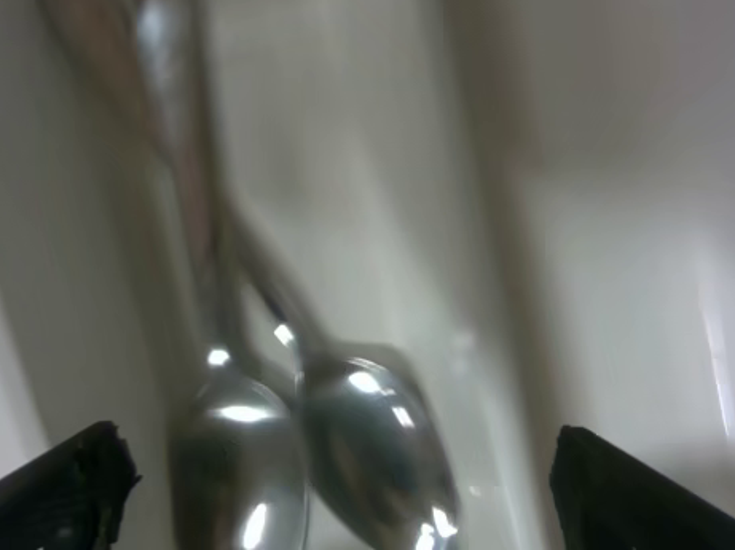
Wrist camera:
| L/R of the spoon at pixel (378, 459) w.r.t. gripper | right |
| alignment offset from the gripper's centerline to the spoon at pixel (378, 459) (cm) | right: 1.3, down: 5.2 |
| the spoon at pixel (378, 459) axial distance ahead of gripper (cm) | 4.9 |
